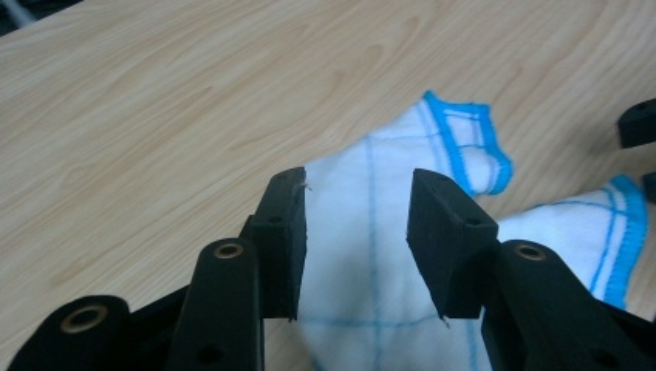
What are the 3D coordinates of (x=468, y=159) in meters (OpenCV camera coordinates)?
(0.070, -0.013, 0.167)

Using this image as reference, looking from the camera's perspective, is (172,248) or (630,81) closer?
(172,248)

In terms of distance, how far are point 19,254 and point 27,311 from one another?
0.115ft

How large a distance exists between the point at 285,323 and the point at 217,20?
257mm

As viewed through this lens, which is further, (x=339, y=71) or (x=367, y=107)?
(x=339, y=71)

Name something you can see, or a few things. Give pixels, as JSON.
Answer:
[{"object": "cloth", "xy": [364, 248]}]

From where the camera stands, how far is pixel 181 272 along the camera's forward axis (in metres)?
0.171

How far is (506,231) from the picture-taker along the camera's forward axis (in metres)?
0.151

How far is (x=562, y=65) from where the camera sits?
24.2 centimetres

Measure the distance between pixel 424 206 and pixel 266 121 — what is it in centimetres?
15.4

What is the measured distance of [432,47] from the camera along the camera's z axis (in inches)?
10.15

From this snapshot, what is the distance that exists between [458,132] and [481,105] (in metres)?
0.029

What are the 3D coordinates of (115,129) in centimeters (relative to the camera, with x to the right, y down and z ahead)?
(-14.4, -3.8, 22.5)

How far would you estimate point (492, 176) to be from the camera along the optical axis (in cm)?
16.4

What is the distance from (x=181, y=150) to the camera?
21.3cm

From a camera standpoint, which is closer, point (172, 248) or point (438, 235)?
point (438, 235)

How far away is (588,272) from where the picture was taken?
0.141 m

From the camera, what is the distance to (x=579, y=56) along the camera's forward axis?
24.7cm
